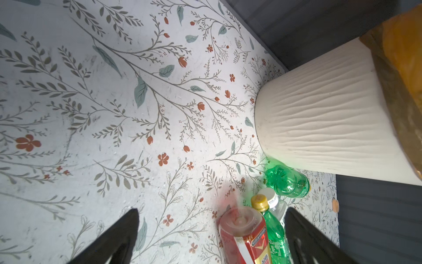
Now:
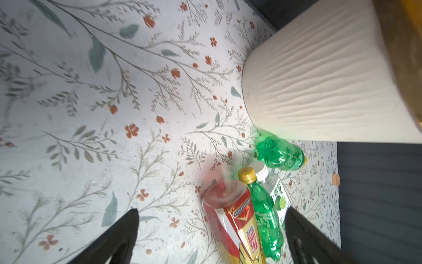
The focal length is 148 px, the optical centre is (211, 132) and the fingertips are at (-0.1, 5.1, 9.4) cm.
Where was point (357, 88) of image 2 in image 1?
[364, 136]
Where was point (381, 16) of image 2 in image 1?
[383, 82]
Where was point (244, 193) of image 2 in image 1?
[260, 222]
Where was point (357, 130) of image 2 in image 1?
[362, 169]
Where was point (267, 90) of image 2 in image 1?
[280, 124]
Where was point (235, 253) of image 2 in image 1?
out of view
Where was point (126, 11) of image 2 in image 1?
[165, 54]
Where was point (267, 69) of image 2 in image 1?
[279, 106]
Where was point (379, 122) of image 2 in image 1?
[381, 165]
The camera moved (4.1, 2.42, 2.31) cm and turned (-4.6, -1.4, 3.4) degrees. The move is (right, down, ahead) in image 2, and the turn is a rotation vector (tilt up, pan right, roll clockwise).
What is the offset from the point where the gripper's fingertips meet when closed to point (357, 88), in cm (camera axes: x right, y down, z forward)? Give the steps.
Same point in image 1: (364, 136)
Lens distortion: small, but non-square pixels can throw off triangulation
Depth ≈ 17.5 cm
Right of the camera ≈ 17.4 cm
Down from the camera ≈ -4.8 cm
From the fingertips = (right, down, depth) - fingertips = (17.4, -4.8, 17.5) - (-0.1, 5.1, 9.4) = (17.5, -9.9, 8.1) cm
Would the fingertips close on that exact spot? no
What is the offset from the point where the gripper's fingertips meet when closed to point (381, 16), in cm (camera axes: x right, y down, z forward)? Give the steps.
Same point in image 1: (383, 82)
Lens distortion: small, but non-square pixels can throw off triangulation
Depth ≈ 14.9 cm
Right of the camera ≈ 17.2 cm
Down from the camera ≈ -10.9 cm
From the fingertips = (right, down, depth) - fingertips = (17.2, -10.9, 14.9) - (-0.1, 5.1, 9.4) = (17.3, -16.0, 5.5) cm
Would the fingertips close on that exact spot? no
